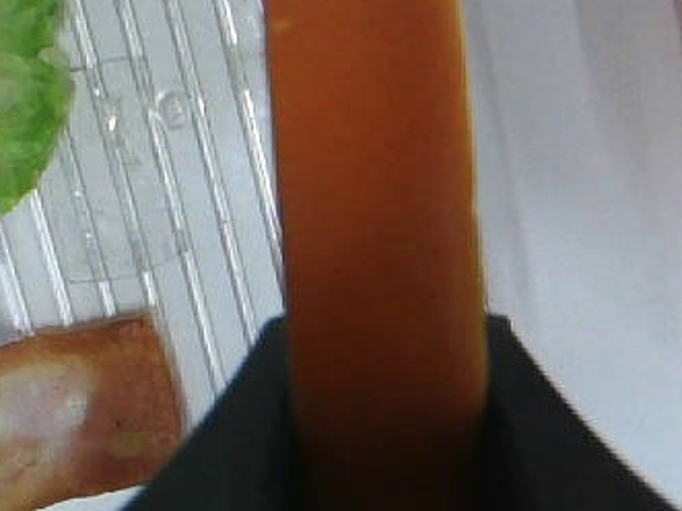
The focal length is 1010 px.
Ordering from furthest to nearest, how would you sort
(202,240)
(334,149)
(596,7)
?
(202,240)
(596,7)
(334,149)

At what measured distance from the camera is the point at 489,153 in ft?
0.764

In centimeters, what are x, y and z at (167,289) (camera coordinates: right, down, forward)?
(-4.2, 0.8, 25.2)

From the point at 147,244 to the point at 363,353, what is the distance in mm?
166

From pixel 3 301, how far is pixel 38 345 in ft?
0.045

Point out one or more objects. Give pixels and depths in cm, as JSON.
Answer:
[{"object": "orange-brown crust", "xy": [367, 190], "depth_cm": 8.8}]

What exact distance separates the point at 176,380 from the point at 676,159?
13.2 centimetres

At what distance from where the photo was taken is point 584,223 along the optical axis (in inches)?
9.33

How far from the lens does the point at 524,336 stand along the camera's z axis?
9.77 inches

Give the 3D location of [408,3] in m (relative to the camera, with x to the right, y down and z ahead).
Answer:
(0.006, -0.022, 0.088)

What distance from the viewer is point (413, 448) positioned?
0.307 ft

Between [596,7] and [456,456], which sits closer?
[456,456]

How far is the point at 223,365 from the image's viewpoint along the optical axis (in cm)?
25.7

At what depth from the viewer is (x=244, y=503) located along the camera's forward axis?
82 millimetres

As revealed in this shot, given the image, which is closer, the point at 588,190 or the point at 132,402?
the point at 588,190

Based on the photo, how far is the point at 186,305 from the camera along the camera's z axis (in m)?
0.253

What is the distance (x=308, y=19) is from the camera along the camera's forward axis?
8.7 centimetres
